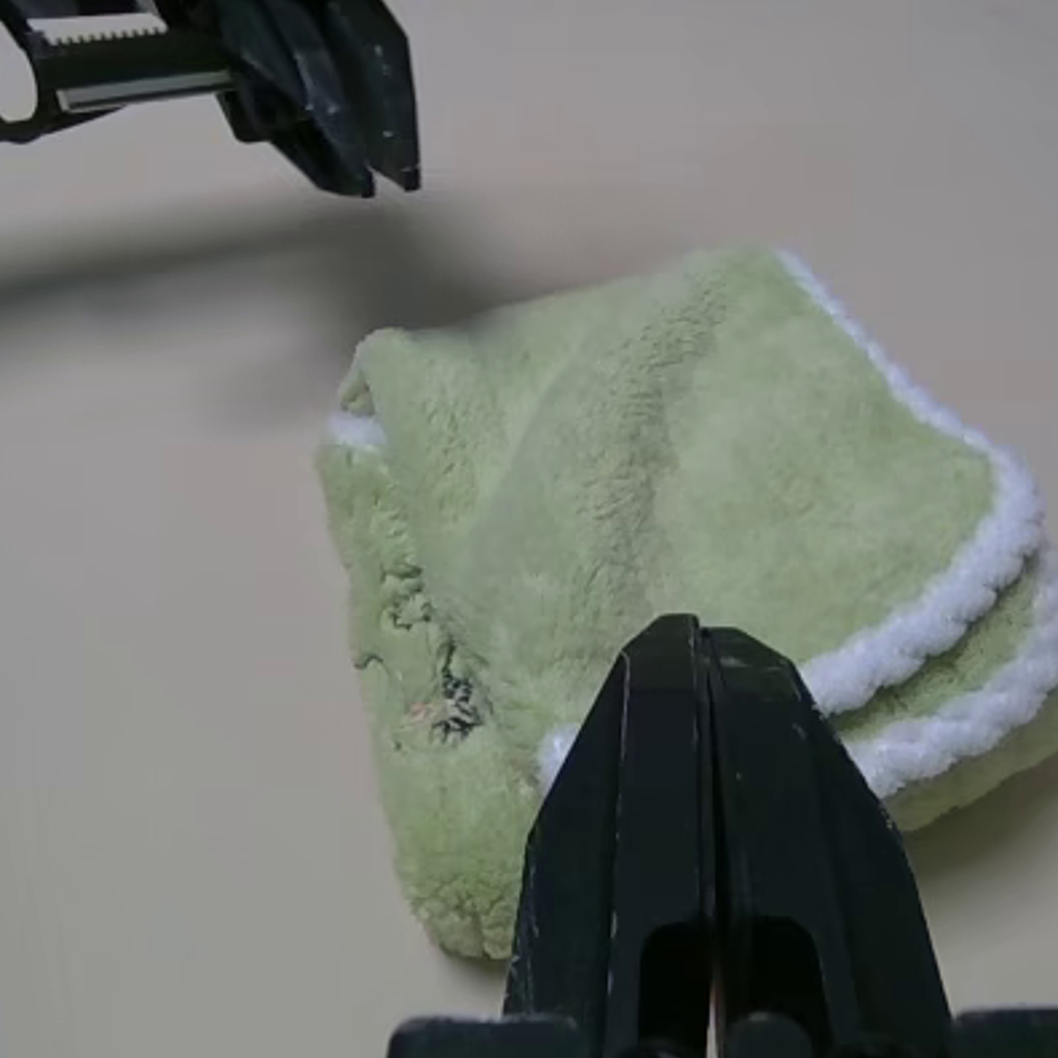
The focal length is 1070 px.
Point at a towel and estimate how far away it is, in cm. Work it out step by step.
Pixel: (571, 467)
Edge pixels: (359, 669), (1019, 464)
Span in pixels = √((1019 - 359)² + (669 - 464)²) = 691 px
Physical span ≈ 13.7 cm
Distance = focal length · physical span / span in pixels = 1070 · 13.7 / 691 = 21.2 cm
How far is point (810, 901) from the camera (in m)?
0.080
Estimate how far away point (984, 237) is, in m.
0.406
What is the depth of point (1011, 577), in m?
0.193
